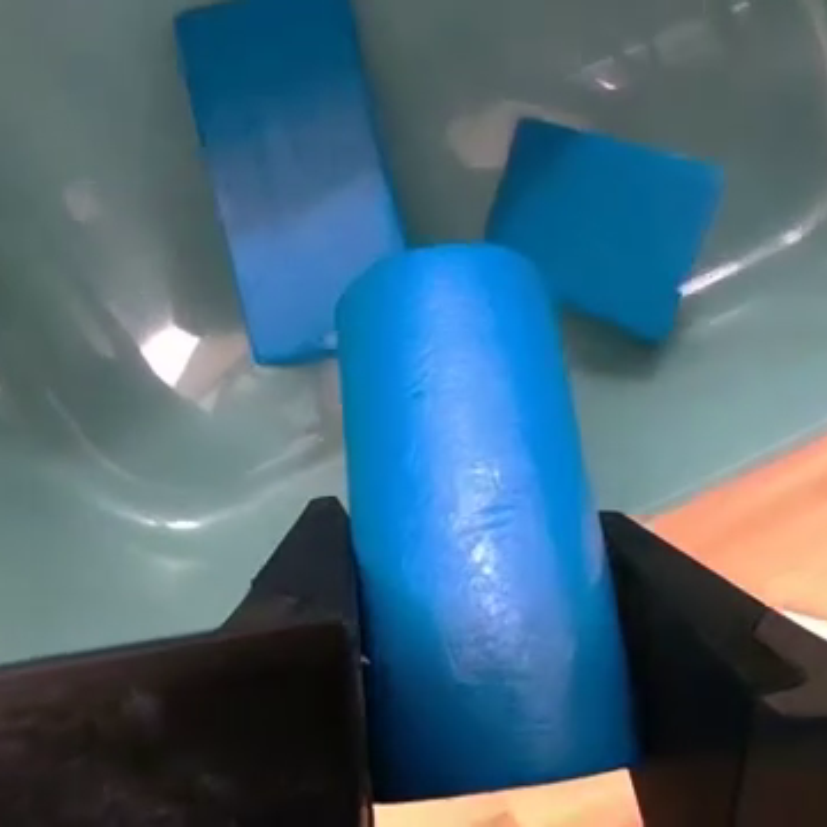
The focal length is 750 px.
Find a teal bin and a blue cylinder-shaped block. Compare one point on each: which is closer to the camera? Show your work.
Teal bin: at (35, 467), depth ≈ 14.8 cm
Blue cylinder-shaped block: at (499, 681), depth ≈ 7.6 cm
Compare the depths: 7.6 < 14.8
Closer to the camera: blue cylinder-shaped block
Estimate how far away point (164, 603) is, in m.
0.15
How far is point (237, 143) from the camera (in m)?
0.12
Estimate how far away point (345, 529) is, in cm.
8.9
